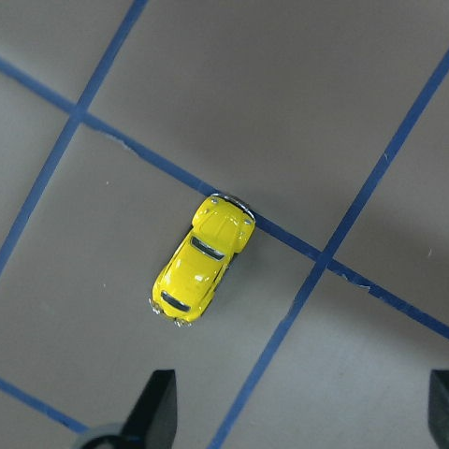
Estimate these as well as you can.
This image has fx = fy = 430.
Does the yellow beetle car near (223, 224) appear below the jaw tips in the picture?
no

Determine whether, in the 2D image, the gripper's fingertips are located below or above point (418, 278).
below

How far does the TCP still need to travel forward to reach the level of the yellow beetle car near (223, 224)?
0.160 m

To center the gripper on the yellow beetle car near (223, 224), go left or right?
left

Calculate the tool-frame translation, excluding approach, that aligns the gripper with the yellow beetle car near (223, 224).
0.044 m left and 0.042 m up

